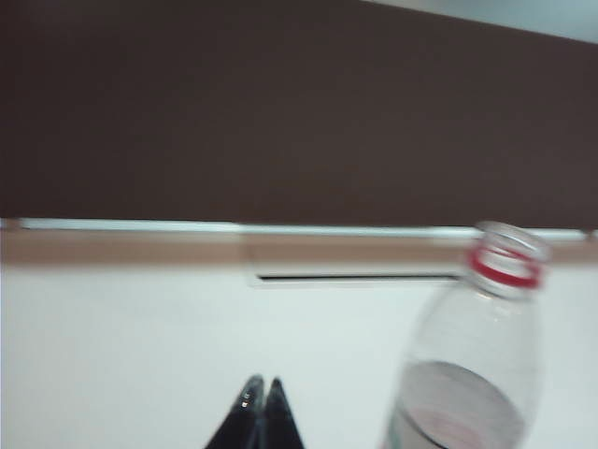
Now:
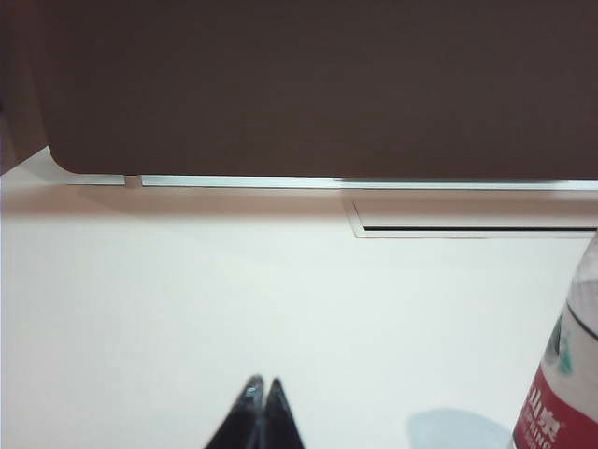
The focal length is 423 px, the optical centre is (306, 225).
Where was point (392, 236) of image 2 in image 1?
[285, 285]
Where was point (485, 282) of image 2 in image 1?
[363, 333]
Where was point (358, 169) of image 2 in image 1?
[256, 216]
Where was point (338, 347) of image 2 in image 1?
[219, 411]
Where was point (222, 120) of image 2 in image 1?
[116, 166]
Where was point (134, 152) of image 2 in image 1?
[15, 195]
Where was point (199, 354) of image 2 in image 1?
[71, 430]
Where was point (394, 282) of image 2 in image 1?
[281, 335]
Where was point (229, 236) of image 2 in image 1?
[117, 289]
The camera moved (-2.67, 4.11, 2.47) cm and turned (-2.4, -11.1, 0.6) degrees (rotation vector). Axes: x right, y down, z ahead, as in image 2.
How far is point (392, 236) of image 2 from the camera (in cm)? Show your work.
In image 1: (285, 285)
Lens distortion: small
With the camera's turn undone = (285, 285) rotated by (2.4, 11.1, -0.6) degrees = (368, 267)
Disparity in y = 267 - 236 = 31 px
Pixels from centre = 267 - 225 = 42 px
Depth = (focal length · move down - pixels from centre · move ahead) / disparity = (423 · 4.11 - 42 · 2.47) / 31 = (1738.53 - 103.74) / 31 = 1634.79 / 31 = 52.7 cm
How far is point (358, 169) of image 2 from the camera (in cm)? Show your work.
In image 1: (256, 216)
Lens distortion: small
With the camera's turn undone = (256, 216) rotated by (2.4, 11.1, -0.6) degrees = (338, 198)
Disparity in y = 198 - 169 = 29 px
Pixels from centre = 198 - 225 = -27 px
Depth = (focal length · move down - pixels from centre · move ahead) / disparity = (423 · 4.11 - (-27) · 2.47) / 29 = (1738.53 - (-66.69)) / 29 = 1805.22 / 29 = 62.2 cm
